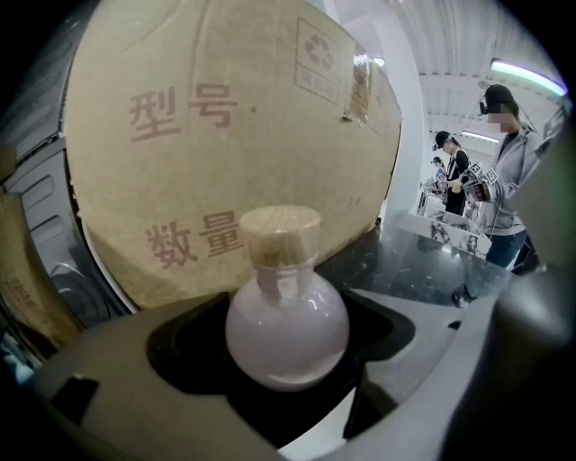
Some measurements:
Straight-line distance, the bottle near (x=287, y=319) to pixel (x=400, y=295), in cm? About 15.2 cm
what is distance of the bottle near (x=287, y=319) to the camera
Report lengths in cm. About 7.0 cm
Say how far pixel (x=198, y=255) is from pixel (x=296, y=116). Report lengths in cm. About 11.8 cm
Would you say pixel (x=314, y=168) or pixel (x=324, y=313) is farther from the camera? Pixel (x=314, y=168)
